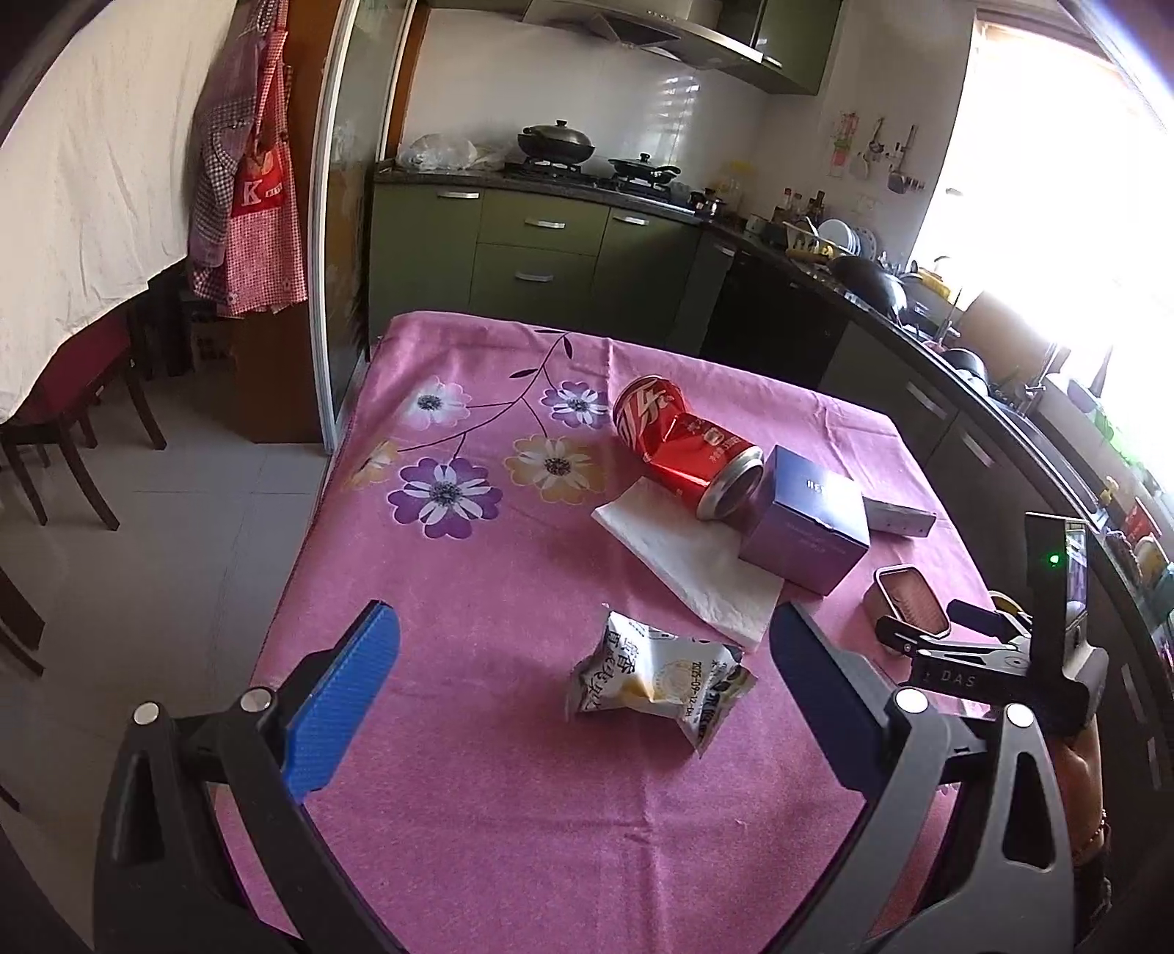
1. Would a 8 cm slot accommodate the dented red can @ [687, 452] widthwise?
Yes.
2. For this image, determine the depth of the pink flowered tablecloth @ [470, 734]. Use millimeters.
174 mm.
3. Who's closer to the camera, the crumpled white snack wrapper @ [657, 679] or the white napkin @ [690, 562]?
The crumpled white snack wrapper.
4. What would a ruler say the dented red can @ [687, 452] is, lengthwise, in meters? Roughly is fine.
0.12 m.
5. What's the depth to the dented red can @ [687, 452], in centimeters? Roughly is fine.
29 cm.
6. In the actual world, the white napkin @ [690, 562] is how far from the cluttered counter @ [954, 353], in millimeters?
1133 mm.
